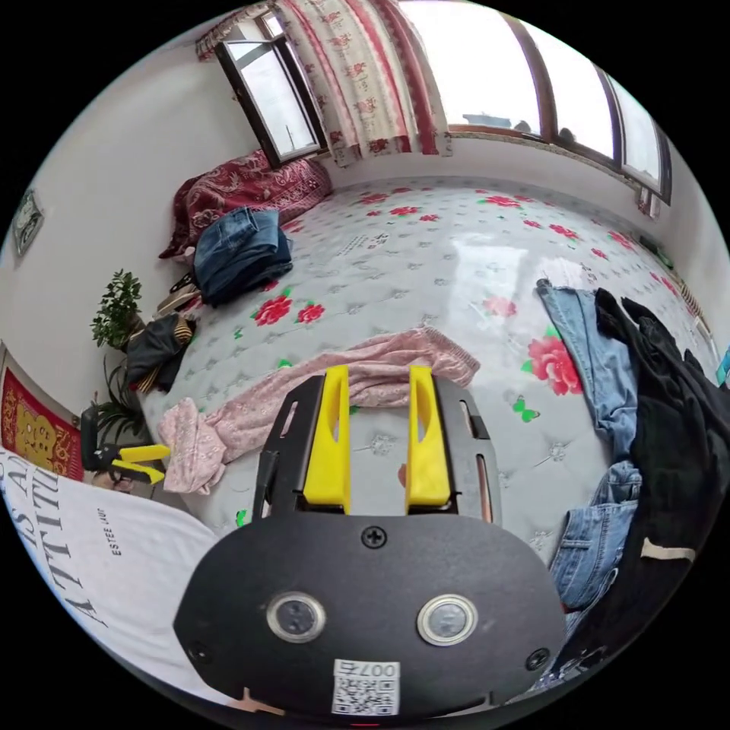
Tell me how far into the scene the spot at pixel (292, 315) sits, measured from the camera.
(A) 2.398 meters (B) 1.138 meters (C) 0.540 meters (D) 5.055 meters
C
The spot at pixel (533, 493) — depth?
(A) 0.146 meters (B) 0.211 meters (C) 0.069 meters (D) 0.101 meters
B
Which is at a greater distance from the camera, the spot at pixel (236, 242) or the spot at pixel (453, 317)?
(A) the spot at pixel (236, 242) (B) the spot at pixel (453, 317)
A
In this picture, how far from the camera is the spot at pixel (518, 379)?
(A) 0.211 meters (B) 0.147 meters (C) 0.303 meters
C
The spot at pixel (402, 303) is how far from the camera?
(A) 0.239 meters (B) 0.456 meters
B
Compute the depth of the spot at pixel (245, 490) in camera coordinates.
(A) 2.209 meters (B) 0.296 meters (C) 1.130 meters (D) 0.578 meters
B
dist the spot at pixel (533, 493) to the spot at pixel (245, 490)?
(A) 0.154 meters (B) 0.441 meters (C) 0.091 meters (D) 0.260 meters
B
